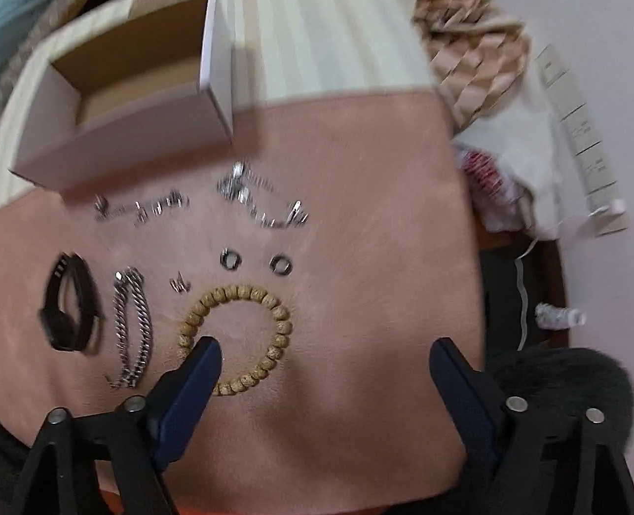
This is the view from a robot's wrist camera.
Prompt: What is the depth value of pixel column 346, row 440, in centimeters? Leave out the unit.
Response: 18.4

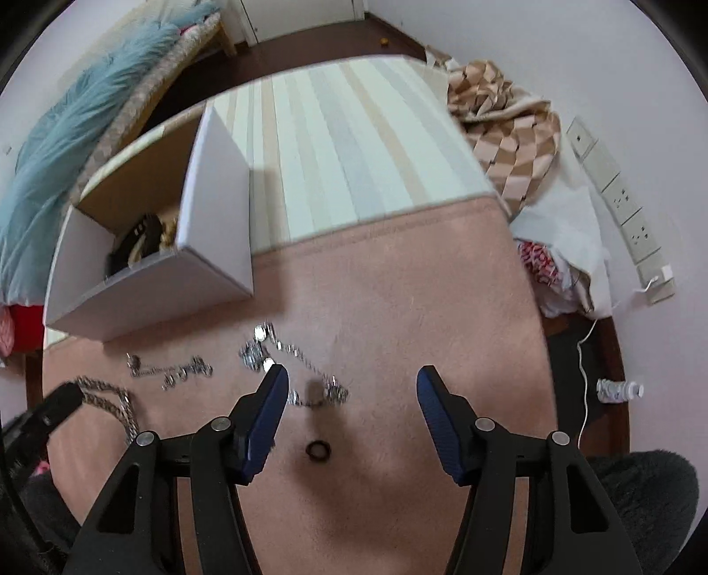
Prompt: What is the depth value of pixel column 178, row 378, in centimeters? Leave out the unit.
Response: 15.4

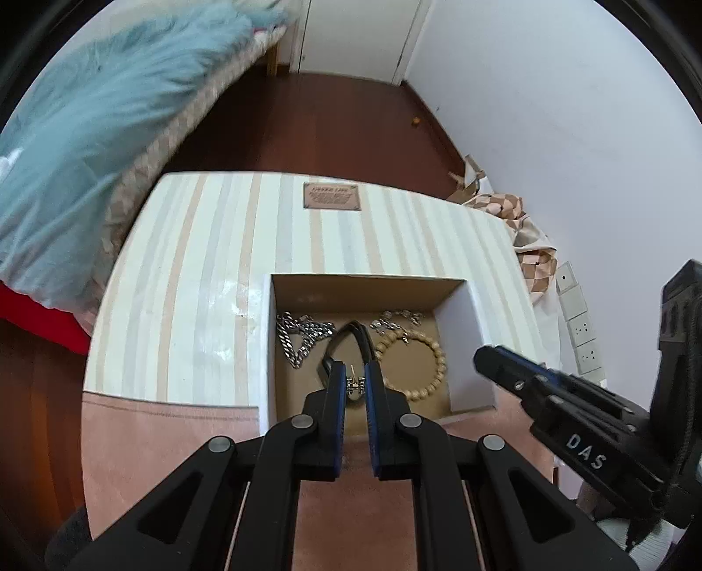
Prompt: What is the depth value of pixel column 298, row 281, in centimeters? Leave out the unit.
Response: 20.9

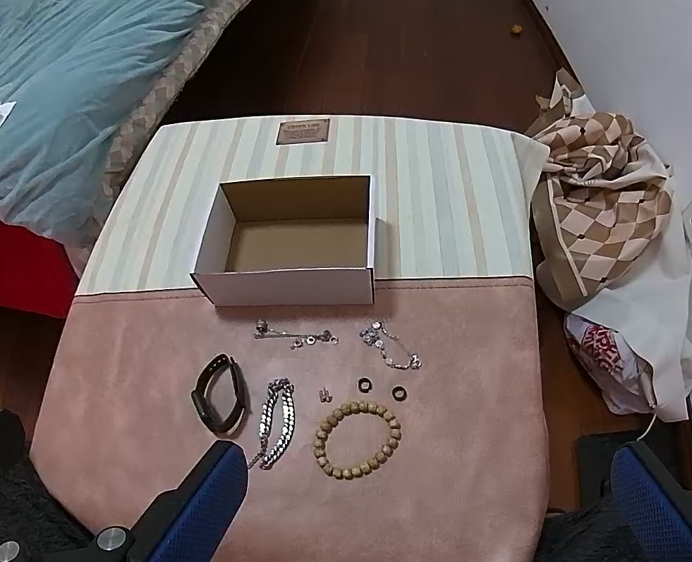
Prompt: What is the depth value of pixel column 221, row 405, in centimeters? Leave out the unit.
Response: 41.6

